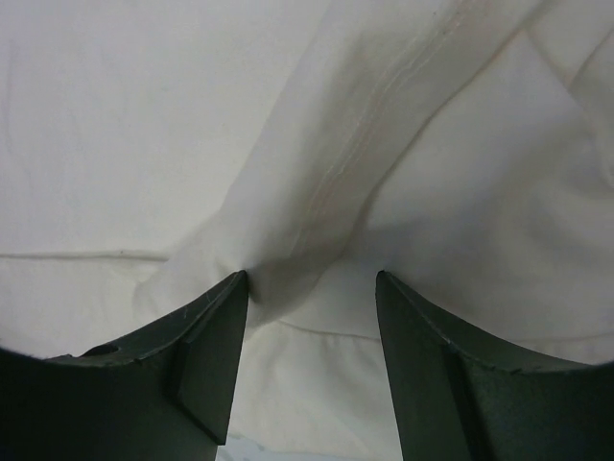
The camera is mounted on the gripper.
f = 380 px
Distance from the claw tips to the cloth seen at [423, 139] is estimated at 7 cm.
